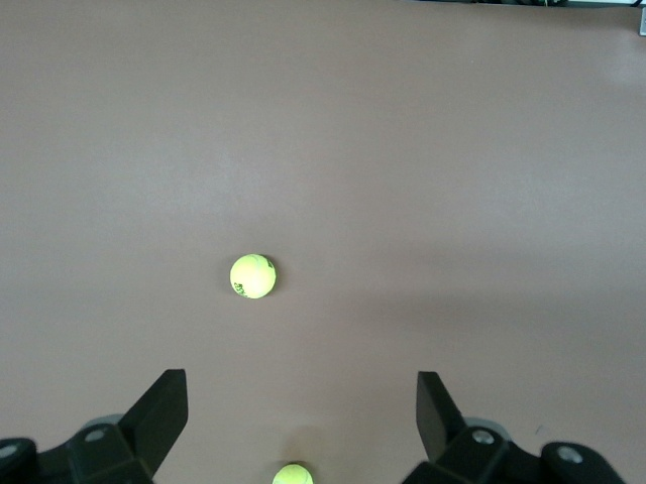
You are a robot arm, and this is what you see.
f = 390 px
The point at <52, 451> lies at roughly 11 cm from the camera.
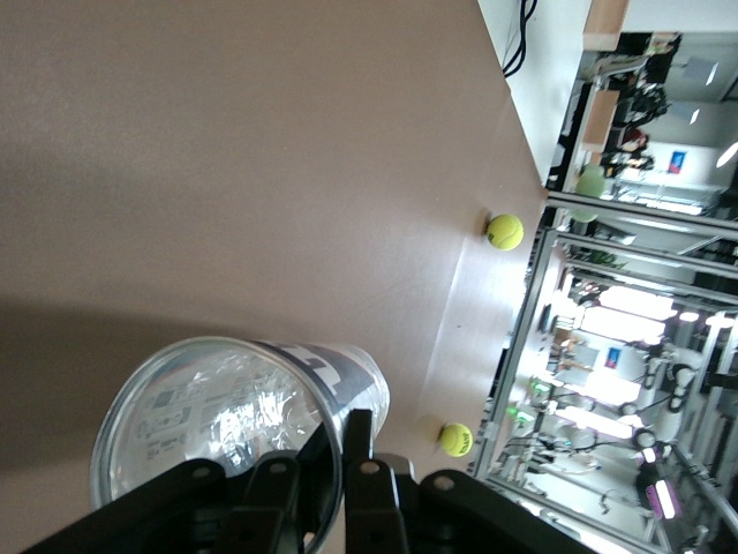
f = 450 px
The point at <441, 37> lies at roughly 47 cm from the camera.
